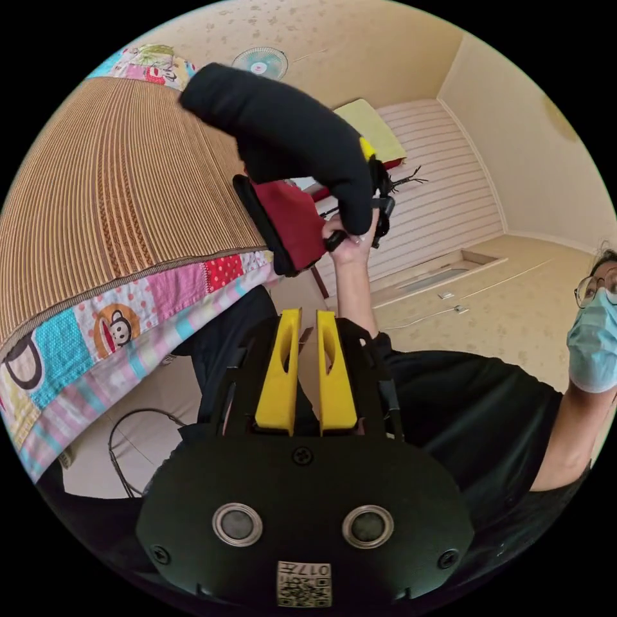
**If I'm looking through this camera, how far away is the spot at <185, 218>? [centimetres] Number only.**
34.5

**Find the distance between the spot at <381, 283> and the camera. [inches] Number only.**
120.4

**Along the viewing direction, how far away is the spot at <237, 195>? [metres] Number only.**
0.572

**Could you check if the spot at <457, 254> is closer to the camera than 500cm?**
yes

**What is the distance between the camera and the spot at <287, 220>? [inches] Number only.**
25.4

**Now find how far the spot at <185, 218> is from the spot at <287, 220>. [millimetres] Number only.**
392

